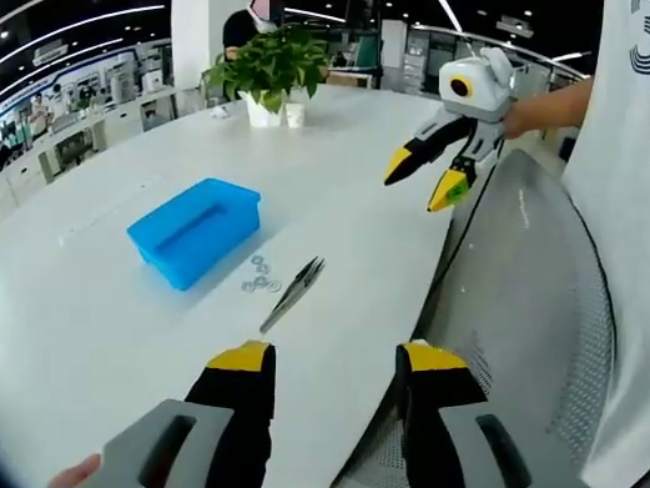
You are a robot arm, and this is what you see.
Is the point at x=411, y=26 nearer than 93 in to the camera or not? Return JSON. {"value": false}
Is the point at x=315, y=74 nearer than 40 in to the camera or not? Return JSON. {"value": true}
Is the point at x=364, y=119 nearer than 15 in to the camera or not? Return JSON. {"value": false}
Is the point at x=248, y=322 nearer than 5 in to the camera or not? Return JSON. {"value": false}
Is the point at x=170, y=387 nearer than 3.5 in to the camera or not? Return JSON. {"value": false}
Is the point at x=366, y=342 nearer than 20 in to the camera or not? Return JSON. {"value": true}
